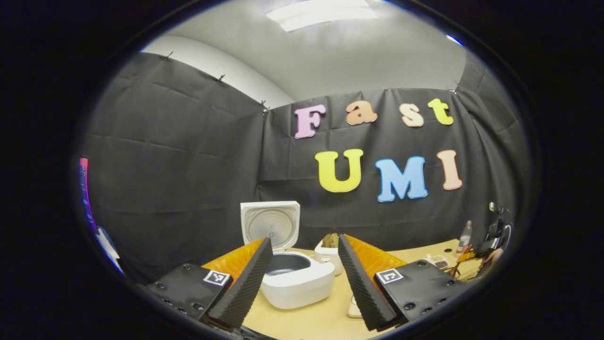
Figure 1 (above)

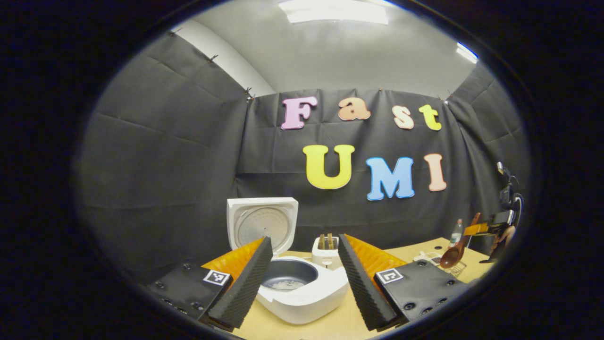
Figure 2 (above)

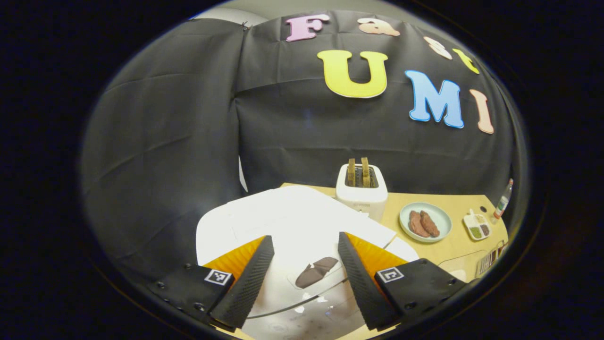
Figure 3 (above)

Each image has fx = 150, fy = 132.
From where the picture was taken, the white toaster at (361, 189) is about 14.0 in away.
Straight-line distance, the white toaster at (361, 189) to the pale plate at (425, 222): 12.5 in.
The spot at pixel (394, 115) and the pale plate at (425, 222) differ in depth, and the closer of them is the pale plate at (425, 222).
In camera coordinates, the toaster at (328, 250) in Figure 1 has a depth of 24.3 in.
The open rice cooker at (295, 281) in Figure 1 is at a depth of 12.3 in.
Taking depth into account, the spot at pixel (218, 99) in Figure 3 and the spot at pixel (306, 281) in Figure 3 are 38.3 in apart.
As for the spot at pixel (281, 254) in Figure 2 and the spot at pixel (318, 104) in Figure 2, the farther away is the spot at pixel (318, 104) in Figure 2.
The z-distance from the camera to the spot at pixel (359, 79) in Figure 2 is 86.8 in.
